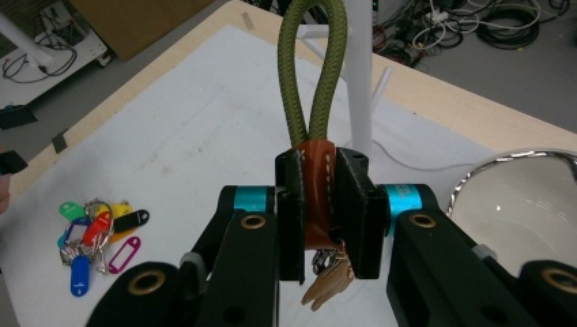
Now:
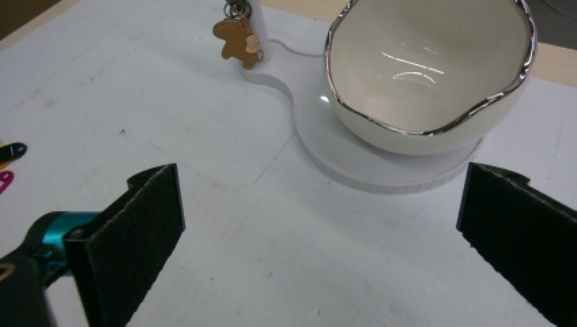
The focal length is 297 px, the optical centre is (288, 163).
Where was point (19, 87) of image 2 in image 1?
[140, 148]
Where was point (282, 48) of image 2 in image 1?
[381, 152]
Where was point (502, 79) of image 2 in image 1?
out of view
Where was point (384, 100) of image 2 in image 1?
[488, 243]
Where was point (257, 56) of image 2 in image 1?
hidden
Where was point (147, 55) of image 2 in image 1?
[248, 130]
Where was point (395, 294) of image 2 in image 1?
out of view
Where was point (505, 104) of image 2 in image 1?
out of view
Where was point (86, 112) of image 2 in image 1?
[196, 186]
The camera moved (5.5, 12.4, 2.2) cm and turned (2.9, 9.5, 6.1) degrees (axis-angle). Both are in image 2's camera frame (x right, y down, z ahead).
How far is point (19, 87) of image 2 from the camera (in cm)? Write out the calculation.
In image 1: (140, 148)
Lens distortion: small
Without the rotation = (140, 148) rotated by (-2.9, -9.5, -6.1) degrees = (72, 183)
Parallax in y = 183 − 87 = 96 px
Pixels from centre = 183 − 163 = 20 px
Depth = (focal length × move down − pixels from centre × move ahead) ÷ parallax = (297 × 12.4 − 20 × 2.2) ÷ 96 = (3682.8 − 44) ÷ 96 = 3638.8 ÷ 96 = 37.9 cm
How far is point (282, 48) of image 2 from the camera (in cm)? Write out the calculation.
In image 1: (381, 152)
Lens distortion: small
Without the rotation = (381, 152) rotated by (-2.9, -9.5, -6.1) degrees = (328, 160)
Parallax in y = 160 − 48 = 112 px
Pixels from centre = 160 − 163 = -3 px
Depth = (focal length × move down − pixels from centre × move ahead) ÷ parallax = (297 × 12.4 − (-3) × 2.2) ÷ 112 = (3682.8 − (-6.6)) ÷ 112 = 3689.4 ÷ 112 = 32.9 cm
